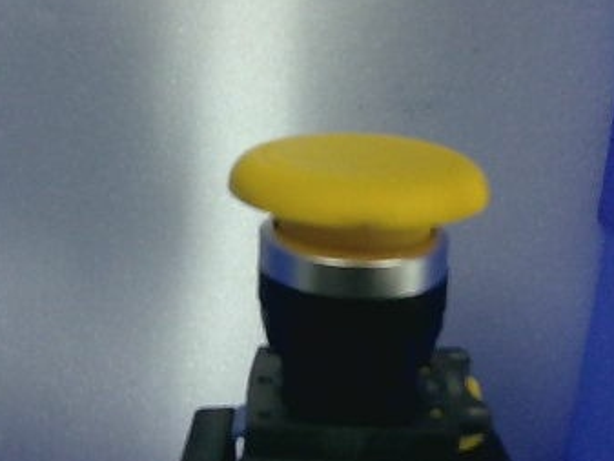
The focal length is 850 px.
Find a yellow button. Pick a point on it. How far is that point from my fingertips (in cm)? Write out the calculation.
Where the fingertips would meet: at (335, 458), depth ≈ 16.0 cm
Yellow button: at (348, 194), depth ≈ 13.3 cm
Ahead = object depth − fingertip depth = 13.3 − 16.0 = -2.7 cm
Right of the fingertips ≈ 0.0 cm
Down from the fingertips ≈ -5.1 cm
Distance = √(ahead² + right² + down²) = √((-2.7)² + 0.0² + (-5.1)²) = 5.8 cm
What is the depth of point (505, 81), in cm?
20.5
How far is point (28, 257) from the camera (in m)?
0.21
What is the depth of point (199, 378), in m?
0.22
